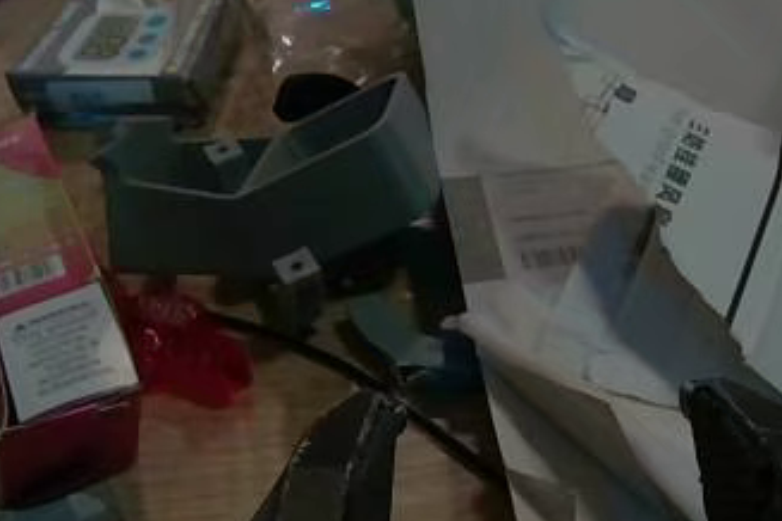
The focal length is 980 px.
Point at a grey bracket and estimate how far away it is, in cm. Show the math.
Location: (278, 180)
Endpoints: (106, 220), (433, 160)
Span in pixels = sqrt((433 - 106)^2 + (220 - 160)^2) = 332 px
Physical span: about 9.3 cm
Depth = focal length * physical span / span in pixels = 980 * 9.3 / 332 = 27.5 cm
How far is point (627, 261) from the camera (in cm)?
23.0
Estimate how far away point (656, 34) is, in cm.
30.8
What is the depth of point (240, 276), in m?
0.27
